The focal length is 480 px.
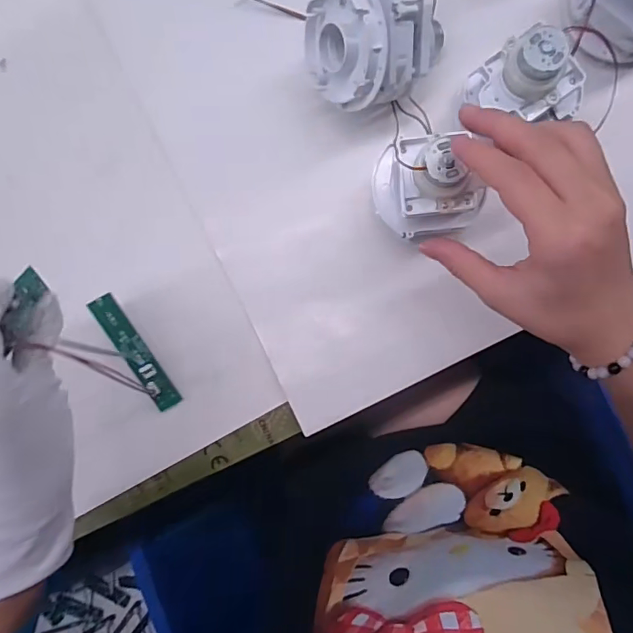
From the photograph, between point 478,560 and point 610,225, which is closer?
point 610,225

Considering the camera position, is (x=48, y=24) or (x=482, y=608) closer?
(x=482, y=608)

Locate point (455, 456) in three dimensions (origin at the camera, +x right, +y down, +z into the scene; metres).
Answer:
(0.121, 0.121, 0.407)

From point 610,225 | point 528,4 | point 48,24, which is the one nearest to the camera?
point 610,225

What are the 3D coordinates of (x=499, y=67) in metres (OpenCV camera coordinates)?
(0.105, -0.142, 0.269)

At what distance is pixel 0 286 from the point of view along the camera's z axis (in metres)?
0.233

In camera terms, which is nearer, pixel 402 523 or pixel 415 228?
pixel 415 228

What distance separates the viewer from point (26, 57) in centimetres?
36.3

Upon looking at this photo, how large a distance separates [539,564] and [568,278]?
0.167 m

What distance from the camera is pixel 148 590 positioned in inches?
20.44

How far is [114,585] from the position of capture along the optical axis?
825mm

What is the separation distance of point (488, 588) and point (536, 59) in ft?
0.926

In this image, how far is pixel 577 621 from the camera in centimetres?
22.0

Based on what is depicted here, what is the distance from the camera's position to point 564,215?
0.201 m

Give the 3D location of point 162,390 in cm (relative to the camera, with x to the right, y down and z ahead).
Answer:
(-10.6, 5.2, 33.8)

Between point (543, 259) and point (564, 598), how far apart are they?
171 mm

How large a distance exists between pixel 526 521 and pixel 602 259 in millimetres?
205

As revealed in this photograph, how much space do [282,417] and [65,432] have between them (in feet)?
0.473

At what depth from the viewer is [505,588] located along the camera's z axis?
252mm

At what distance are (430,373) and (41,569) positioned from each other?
24.1 centimetres

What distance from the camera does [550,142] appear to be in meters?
0.212

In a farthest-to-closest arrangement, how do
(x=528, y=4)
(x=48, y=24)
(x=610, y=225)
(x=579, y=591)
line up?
(x=48, y=24) > (x=528, y=4) > (x=579, y=591) > (x=610, y=225)

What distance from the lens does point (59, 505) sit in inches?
8.80
